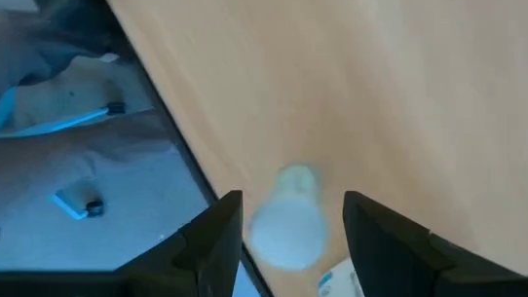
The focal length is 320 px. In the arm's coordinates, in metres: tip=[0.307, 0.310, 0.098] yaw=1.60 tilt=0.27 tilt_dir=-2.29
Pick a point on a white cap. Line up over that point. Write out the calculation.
White cap: at (289, 221)
Where the gripper would land: (300, 202)
Offset right in the picture ~ -0.003 m
Offset up in the picture ~ -0.006 m
Picture right, in the arm's axes = (cos(yaw), sin(yaw)) = (cos(1.60), sin(1.60)) = (-0.029, 1.000)
Picture up, in the arm's axes = (-sin(yaw), cos(yaw)) = (-1.000, -0.029)
Move = offset right * picture right + offset up * picture up = -0.003 * (-0.029, 1.000) + (-0.006) * (-1.000, -0.029) = (0.006, -0.003) m
Goal = tip + move = (0.307, 0.310) + (0.006, -0.003) = (0.313, 0.307) m
Distance to move = sqrt(0.006**2 + (-0.003)**2) = 0.007 m
Lined up to begin with (within 0.02 m)? 0.007 < 0.02, so yes
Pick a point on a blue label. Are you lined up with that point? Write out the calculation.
Blue label: at (340, 285)
Where the gripper would land: (300, 202)
Offset right in the picture ~ 0.017 m
Offset up in the picture ~ -0.060 m
Picture right, in the arm's axes = (cos(yaw), sin(yaw)) = (cos(1.60), sin(1.60)) = (-0.029, 1.000)
Picture up, in the arm's axes = (-sin(yaw), cos(yaw)) = (-1.000, -0.029)
Move = offset right * picture right + offset up * picture up = 0.017 * (-0.029, 1.000) + (-0.060) * (-1.000, -0.029) = (0.060, 0.019) m
Goal = tip + move = (0.307, 0.310) + (0.060, 0.019) = (0.367, 0.329) m
Distance to move = sqrt(0.060**2 + 0.019**2) = 0.063 m
Lined up (within 0.02 m)? 0.063 >= 0.02, so no
